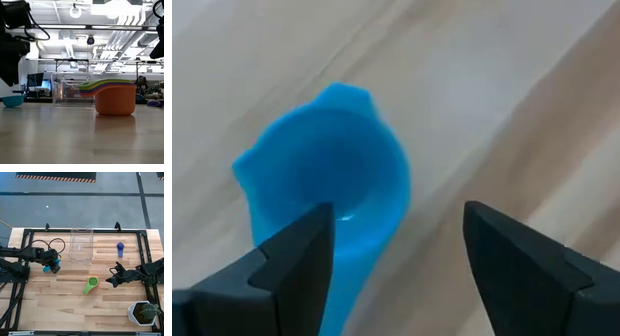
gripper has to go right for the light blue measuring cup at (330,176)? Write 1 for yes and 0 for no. 0
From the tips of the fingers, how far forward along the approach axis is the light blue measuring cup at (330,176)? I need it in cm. 3.8 centimetres.
